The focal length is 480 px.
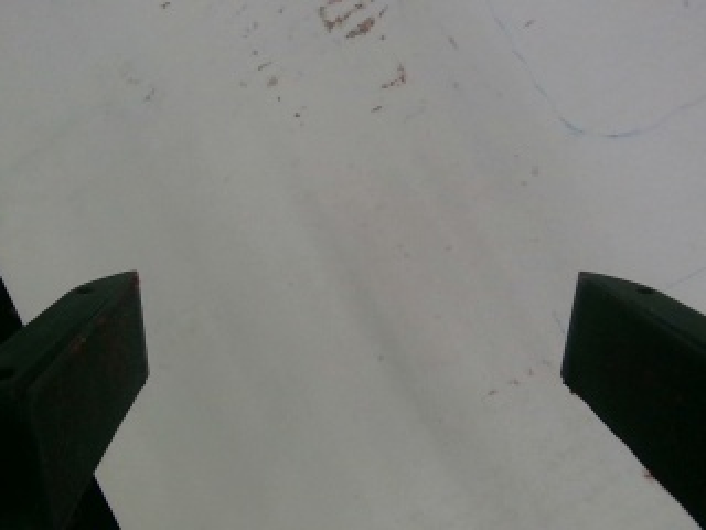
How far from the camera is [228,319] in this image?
0.248m

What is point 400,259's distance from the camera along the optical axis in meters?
0.249

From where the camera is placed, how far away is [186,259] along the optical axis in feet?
0.820

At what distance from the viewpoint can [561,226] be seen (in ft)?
0.817

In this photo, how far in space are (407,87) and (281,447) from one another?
198 millimetres

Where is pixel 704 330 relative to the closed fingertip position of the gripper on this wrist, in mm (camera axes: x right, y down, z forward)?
(54, 3, -36)

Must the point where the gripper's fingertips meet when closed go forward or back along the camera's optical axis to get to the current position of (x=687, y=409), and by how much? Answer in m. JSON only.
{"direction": "back", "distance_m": 0.038}

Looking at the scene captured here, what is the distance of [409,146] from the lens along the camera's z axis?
0.824ft

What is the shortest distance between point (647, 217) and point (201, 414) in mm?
246

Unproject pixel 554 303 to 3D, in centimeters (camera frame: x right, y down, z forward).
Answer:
(9.9, 1.9, 24.7)

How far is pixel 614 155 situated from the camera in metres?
0.251

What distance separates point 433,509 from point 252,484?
9.2 centimetres

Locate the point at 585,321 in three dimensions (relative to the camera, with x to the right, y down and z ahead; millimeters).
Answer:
(44, 11, 96)

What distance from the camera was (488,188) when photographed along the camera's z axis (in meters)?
0.250

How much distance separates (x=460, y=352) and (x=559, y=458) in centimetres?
6.9

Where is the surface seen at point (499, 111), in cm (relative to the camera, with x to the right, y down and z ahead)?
(7.4, -7.8, 25.2)

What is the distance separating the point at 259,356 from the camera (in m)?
0.248

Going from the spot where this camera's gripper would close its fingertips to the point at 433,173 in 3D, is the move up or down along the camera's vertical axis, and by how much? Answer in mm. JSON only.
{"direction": "up", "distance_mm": 53}

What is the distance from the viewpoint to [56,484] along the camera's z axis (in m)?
0.062

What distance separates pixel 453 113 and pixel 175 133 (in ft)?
0.485

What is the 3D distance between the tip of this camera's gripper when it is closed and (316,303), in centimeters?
13.7
